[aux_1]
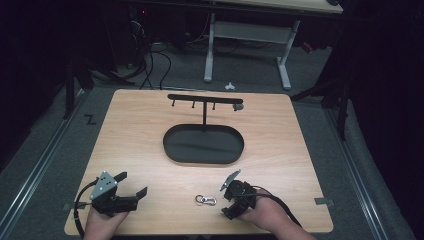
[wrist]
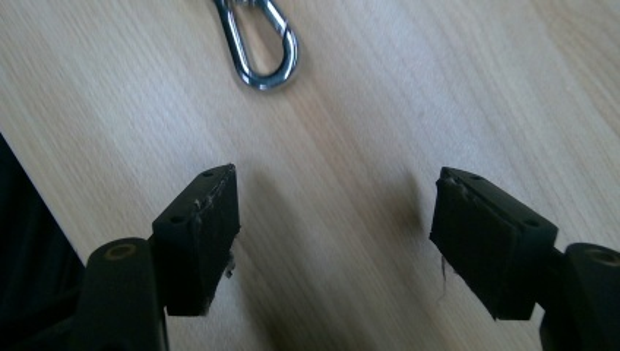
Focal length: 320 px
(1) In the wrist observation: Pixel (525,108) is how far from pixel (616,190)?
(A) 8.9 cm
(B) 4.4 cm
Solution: (B) 4.4 cm
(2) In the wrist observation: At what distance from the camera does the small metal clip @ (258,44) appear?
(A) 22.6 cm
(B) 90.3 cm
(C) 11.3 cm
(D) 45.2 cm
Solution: (C) 11.3 cm
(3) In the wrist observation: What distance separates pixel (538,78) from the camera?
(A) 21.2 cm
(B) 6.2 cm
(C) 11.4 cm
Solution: (C) 11.4 cm
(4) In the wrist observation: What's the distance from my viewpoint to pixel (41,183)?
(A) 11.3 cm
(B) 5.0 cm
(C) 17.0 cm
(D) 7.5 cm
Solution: (A) 11.3 cm
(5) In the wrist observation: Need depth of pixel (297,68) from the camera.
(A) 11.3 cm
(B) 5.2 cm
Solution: (A) 11.3 cm
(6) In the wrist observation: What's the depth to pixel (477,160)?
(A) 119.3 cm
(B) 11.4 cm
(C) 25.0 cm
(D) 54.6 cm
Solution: (B) 11.4 cm
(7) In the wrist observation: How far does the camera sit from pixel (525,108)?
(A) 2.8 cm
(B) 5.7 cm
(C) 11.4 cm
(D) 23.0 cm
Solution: (C) 11.4 cm
